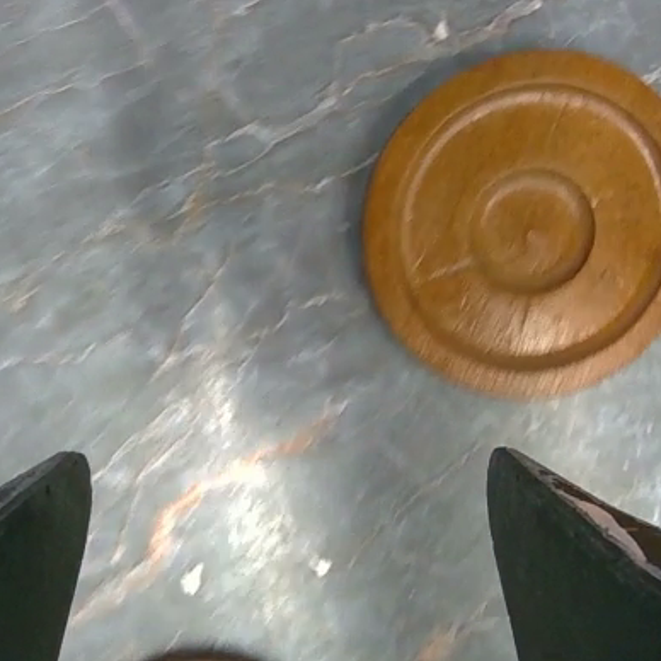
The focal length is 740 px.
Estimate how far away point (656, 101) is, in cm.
22.6
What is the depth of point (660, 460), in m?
0.264
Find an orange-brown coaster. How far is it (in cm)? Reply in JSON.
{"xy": [535, 191], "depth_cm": 23.3}
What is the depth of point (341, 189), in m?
0.240
